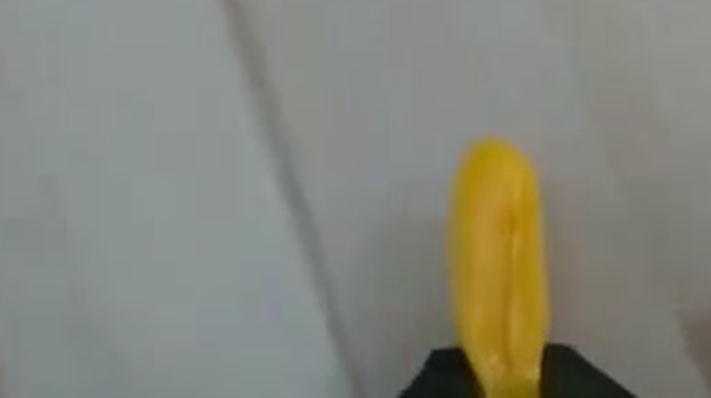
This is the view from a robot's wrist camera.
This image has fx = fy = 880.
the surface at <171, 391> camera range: 11.5 centimeters
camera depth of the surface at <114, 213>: 12.2 centimeters
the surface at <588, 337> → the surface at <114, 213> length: 6.6 centimeters
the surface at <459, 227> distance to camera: 10.6 centimeters
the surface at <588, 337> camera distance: 11.1 centimeters
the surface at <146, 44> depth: 12.8 centimeters
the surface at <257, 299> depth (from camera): 11.7 centimeters
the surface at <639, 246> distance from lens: 11.3 centimeters
